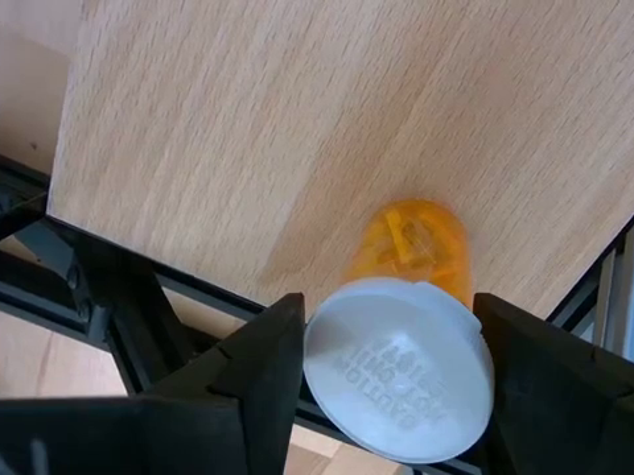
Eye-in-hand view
What's the depth of the point at (149, 127) in this frame in metres? Round it. Answer in a sentence.

In camera coordinates, the point at (149, 127) has a depth of 0.15 metres.

What's the depth of the orange bottle at (402, 345) in this frame in metres? Round it. Answer in a sentence.

In camera coordinates, the orange bottle at (402, 345) has a depth of 0.09 metres.

What's the depth of the point at (7, 197) in this frame in metres? Round it. Answer in a sentence.

In camera coordinates, the point at (7, 197) has a depth of 0.20 metres.

What's the depth of the point at (432, 293) in this frame in metres? Round it. Answer in a sentence.

In camera coordinates, the point at (432, 293) has a depth of 0.09 metres.

